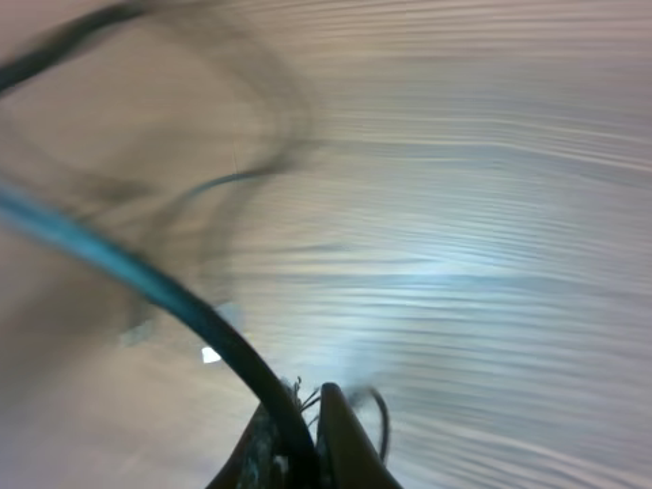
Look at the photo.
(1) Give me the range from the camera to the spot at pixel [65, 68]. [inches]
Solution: 18.9 inches
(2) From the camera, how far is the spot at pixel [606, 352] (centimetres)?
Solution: 31.8 centimetres
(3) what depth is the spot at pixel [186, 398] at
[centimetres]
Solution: 37.1 centimetres
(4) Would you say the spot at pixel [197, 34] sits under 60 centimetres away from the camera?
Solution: Yes
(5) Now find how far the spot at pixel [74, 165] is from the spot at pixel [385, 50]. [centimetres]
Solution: 33.3 centimetres
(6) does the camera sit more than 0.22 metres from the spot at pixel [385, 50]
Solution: Yes
